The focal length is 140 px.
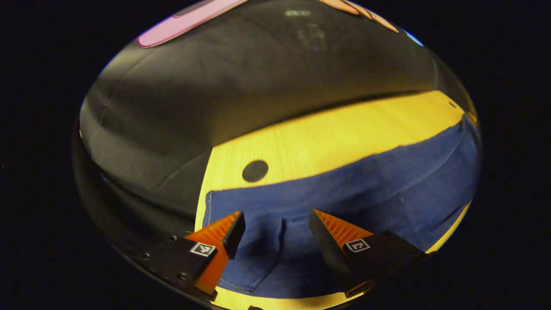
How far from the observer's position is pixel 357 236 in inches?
2.91

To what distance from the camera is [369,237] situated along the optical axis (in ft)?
0.208

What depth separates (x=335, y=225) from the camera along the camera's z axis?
0.097 meters

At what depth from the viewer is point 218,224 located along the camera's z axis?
0.106 metres

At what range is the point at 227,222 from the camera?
0.111 metres
